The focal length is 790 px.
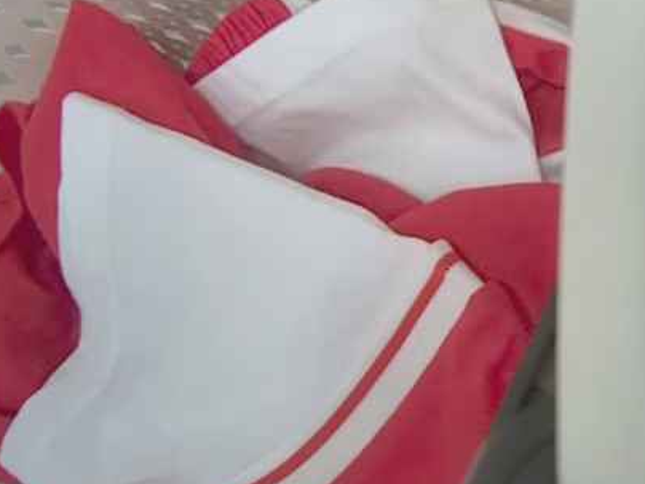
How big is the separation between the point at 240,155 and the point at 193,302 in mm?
44

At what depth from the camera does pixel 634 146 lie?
0.212ft

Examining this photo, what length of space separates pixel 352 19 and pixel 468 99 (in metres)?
0.034

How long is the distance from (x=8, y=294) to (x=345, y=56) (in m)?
0.123

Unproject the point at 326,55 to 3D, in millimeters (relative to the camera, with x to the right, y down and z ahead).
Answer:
(2, -46, 203)

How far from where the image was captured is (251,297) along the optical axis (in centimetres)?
20.7

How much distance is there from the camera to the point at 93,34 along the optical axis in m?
0.233

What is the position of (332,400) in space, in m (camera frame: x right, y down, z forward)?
(0.003, 0.038, 0.198)

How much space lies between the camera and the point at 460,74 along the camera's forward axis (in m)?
0.190

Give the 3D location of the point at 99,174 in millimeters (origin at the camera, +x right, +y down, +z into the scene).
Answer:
(-52, -17, 222)

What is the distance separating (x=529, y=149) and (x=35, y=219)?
0.148 meters

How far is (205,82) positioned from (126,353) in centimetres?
7.3

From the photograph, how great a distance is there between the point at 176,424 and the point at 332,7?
110 millimetres

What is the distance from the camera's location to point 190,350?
21.5 centimetres

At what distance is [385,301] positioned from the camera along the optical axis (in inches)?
7.50

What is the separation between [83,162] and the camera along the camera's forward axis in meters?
0.224

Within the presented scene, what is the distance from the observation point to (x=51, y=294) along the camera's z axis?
260 mm

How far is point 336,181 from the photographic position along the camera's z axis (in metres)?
0.219
